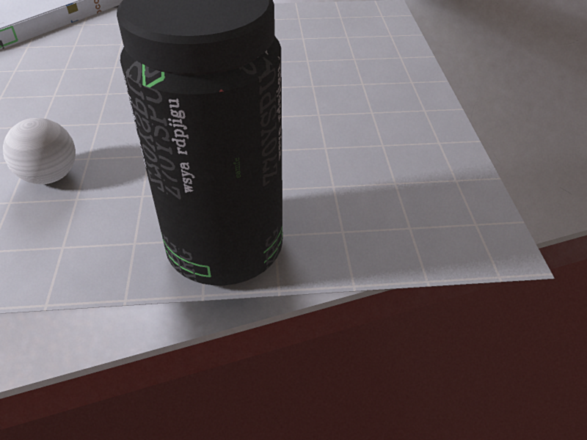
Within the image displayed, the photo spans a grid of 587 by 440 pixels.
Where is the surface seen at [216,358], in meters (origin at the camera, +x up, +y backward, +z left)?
(-0.070, -0.274, 0.039)

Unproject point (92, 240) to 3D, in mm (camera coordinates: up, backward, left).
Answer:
(-11, -304, 113)

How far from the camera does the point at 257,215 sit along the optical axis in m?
0.250

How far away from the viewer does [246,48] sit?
19.4 centimetres

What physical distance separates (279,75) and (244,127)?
27 mm

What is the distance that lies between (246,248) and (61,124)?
0.666 ft

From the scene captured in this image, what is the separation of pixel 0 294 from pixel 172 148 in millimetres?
136

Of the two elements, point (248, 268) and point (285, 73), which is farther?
point (285, 73)

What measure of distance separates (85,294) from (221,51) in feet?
0.507

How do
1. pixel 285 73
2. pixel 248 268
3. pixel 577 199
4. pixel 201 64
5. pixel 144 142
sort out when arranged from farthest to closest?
pixel 285 73 → pixel 577 199 → pixel 248 268 → pixel 144 142 → pixel 201 64

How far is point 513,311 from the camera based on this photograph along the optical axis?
3.625 feet

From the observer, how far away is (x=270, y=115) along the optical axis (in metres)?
0.221

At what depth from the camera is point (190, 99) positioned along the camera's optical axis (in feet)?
0.645

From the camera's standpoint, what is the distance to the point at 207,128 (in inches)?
8.12

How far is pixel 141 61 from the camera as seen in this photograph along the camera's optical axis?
0.642ft

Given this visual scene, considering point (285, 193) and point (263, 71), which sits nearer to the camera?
point (263, 71)

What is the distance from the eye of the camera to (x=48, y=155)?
312mm
